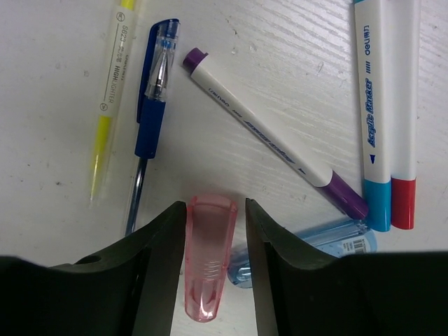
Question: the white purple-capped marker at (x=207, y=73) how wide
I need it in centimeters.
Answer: 1.3 centimeters, roughly.

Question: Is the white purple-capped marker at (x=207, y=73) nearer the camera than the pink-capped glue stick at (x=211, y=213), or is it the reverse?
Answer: It looks like the white purple-capped marker is nearer.

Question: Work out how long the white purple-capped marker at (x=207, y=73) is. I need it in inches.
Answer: It's about 4.9 inches long.

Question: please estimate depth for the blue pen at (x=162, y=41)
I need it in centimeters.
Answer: The depth is 12.2 centimeters.

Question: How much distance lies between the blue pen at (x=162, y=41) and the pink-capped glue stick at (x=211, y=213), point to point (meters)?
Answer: I'd say 0.086 meters.

